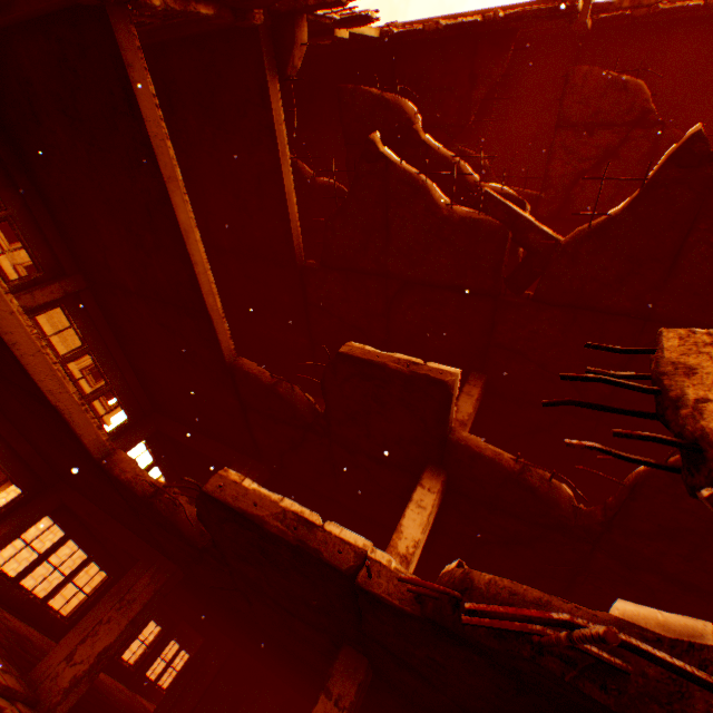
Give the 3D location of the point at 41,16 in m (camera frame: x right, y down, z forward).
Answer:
(-4.62, -4.99, 5.23)

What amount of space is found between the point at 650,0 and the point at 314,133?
32.5 feet

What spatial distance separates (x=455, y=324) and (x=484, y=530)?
430cm

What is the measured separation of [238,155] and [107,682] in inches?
655

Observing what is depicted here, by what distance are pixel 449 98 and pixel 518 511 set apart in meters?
11.7

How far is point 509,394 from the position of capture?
8422mm

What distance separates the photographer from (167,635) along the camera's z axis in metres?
15.4

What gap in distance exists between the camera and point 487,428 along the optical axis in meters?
9.32

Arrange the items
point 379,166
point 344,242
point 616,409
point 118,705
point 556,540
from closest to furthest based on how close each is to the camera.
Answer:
point 616,409 → point 556,540 → point 379,166 → point 344,242 → point 118,705

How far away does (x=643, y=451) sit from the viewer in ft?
25.0

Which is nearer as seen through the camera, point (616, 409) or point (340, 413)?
point (616, 409)

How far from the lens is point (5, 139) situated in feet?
24.5

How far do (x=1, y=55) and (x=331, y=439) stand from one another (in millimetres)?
9185

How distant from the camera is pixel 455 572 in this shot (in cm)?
225

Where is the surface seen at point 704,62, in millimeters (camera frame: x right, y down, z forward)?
(9804, -8267, 10039)

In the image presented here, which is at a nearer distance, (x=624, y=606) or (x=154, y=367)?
(x=624, y=606)

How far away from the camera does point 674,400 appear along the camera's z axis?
929 mm

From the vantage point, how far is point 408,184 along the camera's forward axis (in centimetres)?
700

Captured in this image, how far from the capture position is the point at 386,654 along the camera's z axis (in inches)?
150

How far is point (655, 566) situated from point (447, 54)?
13094 mm

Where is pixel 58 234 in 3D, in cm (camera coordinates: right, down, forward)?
(-722, -295, 863)

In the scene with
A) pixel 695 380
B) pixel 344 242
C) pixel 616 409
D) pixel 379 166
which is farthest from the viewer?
pixel 344 242
